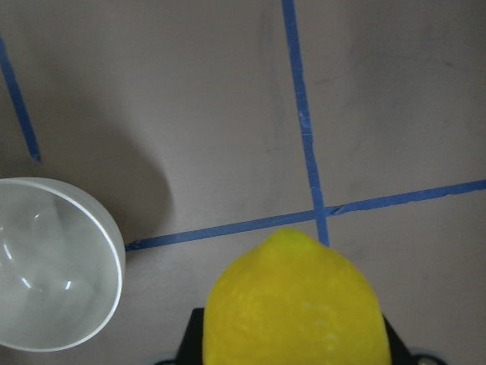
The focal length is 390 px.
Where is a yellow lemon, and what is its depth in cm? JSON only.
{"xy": [294, 316], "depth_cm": 11.6}
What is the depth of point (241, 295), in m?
0.124
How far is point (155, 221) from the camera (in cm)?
37.1
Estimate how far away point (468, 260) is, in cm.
38.7
